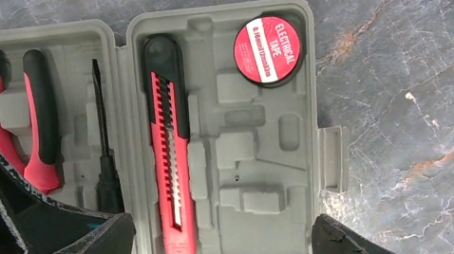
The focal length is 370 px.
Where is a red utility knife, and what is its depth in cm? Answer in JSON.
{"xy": [165, 88], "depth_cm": 24.9}
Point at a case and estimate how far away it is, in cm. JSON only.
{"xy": [262, 161], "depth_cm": 25.8}
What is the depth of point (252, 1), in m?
0.254
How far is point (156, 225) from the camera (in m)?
0.267
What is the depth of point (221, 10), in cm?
23.5
